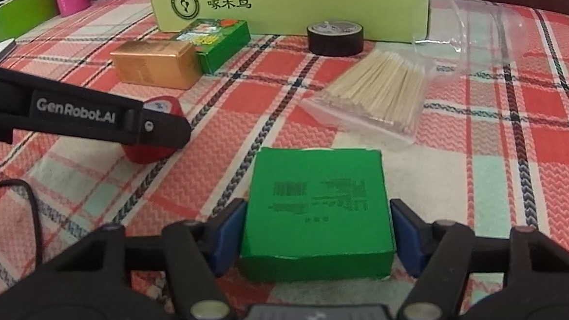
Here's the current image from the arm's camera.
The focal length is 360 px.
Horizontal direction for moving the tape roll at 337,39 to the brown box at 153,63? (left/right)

left

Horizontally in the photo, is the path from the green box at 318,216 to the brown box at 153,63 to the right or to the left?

left

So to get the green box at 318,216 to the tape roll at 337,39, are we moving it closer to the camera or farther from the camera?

farther

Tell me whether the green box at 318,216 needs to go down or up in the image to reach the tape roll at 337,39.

up

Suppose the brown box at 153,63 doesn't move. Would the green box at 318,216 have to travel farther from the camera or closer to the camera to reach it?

farther

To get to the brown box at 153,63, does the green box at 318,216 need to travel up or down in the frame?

up

